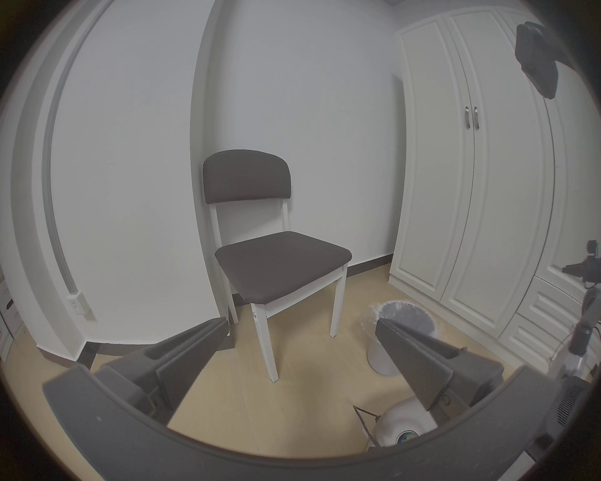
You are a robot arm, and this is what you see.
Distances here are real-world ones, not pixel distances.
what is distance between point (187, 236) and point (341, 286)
~55.4 cm
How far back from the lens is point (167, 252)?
~41.0 cm
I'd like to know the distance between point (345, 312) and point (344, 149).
~93.2 cm
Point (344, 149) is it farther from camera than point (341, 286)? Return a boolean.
true
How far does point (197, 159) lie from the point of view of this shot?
~45.4 cm
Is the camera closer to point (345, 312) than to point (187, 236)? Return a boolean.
false
